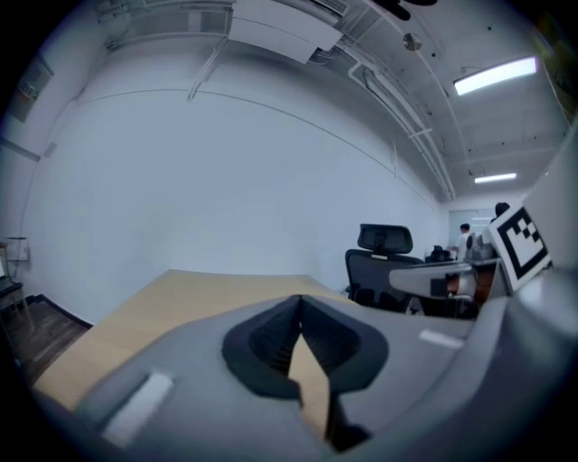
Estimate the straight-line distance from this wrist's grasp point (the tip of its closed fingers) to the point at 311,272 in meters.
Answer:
1.039

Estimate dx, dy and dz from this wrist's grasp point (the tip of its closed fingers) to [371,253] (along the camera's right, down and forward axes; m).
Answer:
(0.481, 0.088, 0.648)

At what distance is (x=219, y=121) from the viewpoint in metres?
0.788

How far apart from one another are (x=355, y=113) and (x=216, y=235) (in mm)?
2194

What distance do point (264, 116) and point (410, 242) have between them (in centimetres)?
137.7

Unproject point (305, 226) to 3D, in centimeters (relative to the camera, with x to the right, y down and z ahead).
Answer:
(11.2, -3.2, 107.5)

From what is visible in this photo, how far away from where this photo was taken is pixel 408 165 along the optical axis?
78.21 inches

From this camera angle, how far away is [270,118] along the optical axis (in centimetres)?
95.2

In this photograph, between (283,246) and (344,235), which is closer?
(283,246)

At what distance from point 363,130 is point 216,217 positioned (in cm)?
200.7

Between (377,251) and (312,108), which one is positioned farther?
(312,108)

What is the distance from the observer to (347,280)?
1.270m

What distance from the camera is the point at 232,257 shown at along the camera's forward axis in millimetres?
853

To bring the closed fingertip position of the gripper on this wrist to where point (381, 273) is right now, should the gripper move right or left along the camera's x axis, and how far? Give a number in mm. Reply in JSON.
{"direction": "right", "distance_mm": 530}

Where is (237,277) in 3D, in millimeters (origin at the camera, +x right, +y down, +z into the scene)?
(-344, 301, 801)

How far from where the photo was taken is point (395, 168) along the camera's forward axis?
1.728 metres

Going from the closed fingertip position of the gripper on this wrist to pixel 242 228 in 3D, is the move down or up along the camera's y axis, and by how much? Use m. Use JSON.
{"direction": "up", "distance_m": 0.062}

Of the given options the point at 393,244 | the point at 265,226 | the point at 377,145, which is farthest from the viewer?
the point at 377,145

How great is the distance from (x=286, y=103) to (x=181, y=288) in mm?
1629

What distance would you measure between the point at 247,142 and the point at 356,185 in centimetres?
112.6

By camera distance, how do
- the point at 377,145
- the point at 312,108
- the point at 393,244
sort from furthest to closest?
the point at 377,145 → the point at 312,108 → the point at 393,244

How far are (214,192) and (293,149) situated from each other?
2.346 ft

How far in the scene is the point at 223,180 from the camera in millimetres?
826

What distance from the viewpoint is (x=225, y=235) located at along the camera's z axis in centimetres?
83.6

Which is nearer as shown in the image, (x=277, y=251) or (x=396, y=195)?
(x=277, y=251)

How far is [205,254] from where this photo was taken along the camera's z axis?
0.782 meters

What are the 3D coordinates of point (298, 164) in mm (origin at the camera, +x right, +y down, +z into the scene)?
(56, -537, 1053)
